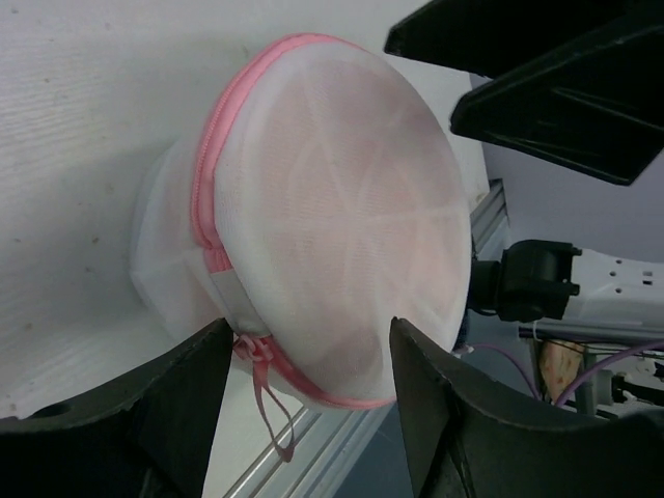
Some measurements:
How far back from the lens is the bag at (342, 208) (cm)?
16.5
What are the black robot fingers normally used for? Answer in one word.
Gripping
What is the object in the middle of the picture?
A mesh laundry bag
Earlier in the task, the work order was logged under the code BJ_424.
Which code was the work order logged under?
The work order was logged under the code BJ_424.
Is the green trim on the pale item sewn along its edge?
The trim along its edge is pink, not green.
